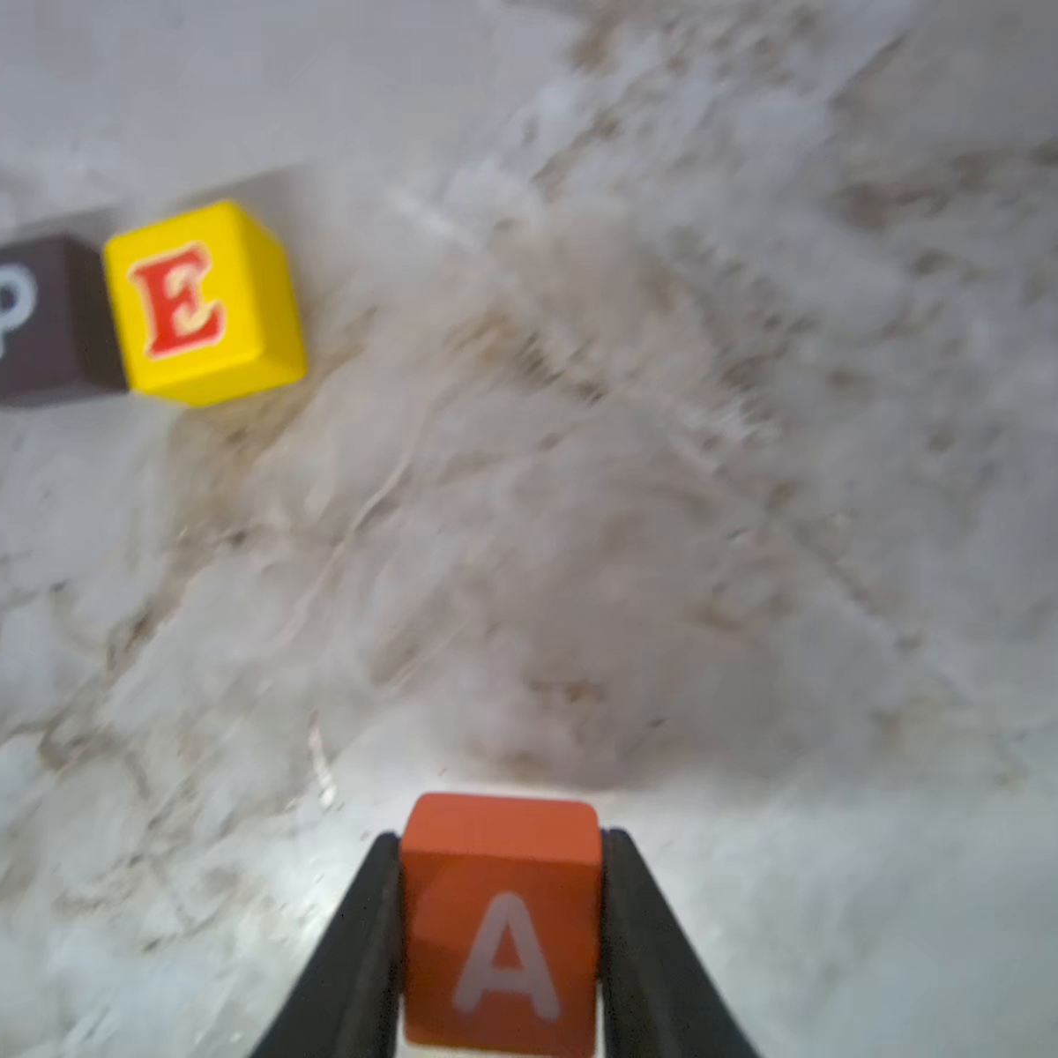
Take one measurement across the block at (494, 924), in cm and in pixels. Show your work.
Physical span ≈ 2.6 cm
Opposite edges: (405, 921), (599, 929)
Span in pixels = √((599 − 405)² + (929 − 921)²) = 194 px
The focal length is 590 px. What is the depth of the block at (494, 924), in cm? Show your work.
Distance from the camera = focal length × physical span / span in pixels = 590 × 2.6 / 194 = 7.9 cm
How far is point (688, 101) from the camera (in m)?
0.12
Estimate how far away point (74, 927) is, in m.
0.14
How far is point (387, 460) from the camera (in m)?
0.13
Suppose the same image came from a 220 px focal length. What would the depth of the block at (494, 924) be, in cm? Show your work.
Distance from the camera = focal length × physical span / span in pixels = 220 × 2.6 / 194 = 2.9 cm
